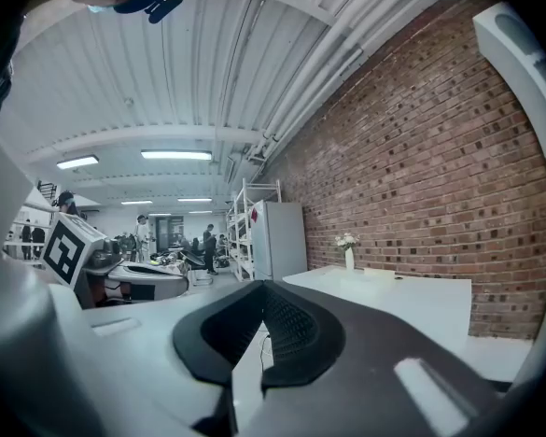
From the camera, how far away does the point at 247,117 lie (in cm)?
187.5

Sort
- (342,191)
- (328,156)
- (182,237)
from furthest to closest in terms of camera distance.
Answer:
(182,237)
(328,156)
(342,191)

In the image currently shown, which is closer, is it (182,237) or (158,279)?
(158,279)

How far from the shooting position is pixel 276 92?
1.484 metres

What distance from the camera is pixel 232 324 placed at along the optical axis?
6.7 centimetres

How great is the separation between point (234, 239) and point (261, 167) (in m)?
1.819

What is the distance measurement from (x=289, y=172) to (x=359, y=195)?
1.242 meters

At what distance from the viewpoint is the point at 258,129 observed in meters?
2.168

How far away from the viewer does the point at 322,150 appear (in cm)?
147.4

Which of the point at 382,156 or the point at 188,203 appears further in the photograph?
the point at 188,203

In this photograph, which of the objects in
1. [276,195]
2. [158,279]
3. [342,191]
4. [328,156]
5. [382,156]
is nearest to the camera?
[158,279]

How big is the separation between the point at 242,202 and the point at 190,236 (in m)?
2.492

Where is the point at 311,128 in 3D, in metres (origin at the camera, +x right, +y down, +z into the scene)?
(0.502, -1.150, 1.595)

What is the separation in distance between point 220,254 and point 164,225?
6.583ft

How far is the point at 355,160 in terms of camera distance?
112.1 cm

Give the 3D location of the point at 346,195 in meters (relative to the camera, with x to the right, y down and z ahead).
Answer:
(0.698, -0.212, 1.245)

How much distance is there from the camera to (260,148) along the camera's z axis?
2151 millimetres

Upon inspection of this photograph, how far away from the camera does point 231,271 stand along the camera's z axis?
3.797 m

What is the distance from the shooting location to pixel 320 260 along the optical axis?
159.8cm

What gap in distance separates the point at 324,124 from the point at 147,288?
186.7cm

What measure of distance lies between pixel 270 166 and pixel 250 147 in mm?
562

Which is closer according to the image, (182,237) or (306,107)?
(306,107)

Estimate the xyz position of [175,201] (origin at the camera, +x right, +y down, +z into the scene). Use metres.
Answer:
(-3.113, -0.539, 3.888)
